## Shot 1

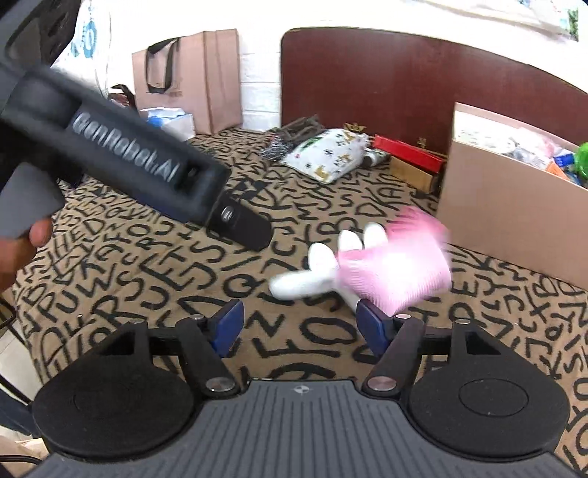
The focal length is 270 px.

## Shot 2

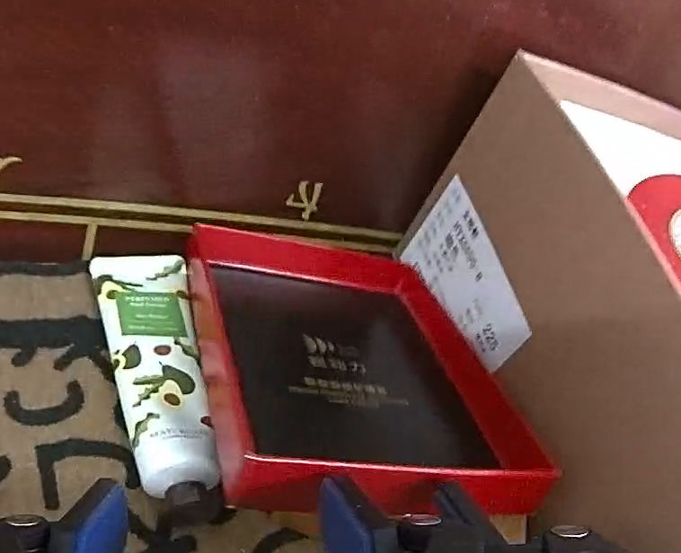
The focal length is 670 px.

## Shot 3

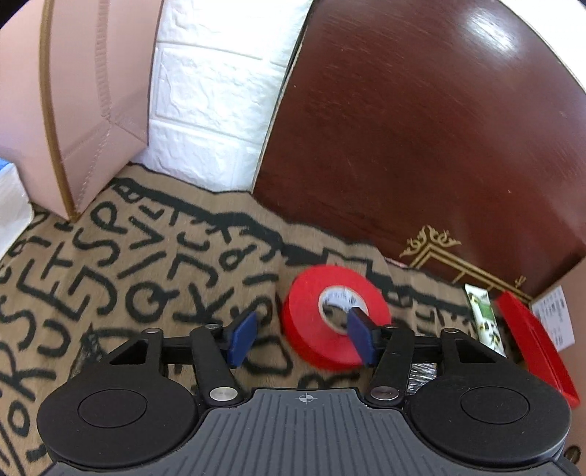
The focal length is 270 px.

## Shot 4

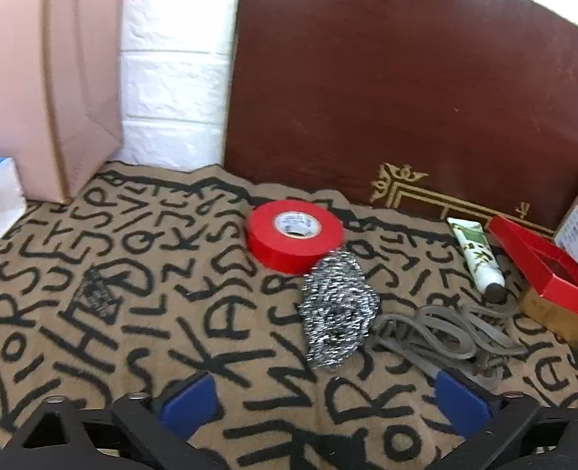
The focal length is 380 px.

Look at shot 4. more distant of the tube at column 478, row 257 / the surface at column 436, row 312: tube at column 478, row 257
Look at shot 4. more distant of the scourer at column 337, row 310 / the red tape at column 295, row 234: red tape
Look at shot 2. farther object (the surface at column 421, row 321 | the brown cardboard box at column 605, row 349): surface at column 421, row 321
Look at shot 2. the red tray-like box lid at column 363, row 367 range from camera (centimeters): 23.3
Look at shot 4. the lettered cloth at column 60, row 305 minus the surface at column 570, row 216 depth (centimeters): -10.5
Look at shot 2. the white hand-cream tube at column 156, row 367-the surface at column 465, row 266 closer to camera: white hand-cream tube at column 156, row 367
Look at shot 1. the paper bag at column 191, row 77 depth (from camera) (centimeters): 51.6
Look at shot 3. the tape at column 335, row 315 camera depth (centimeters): 17.4
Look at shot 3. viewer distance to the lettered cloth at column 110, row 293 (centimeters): 13.9
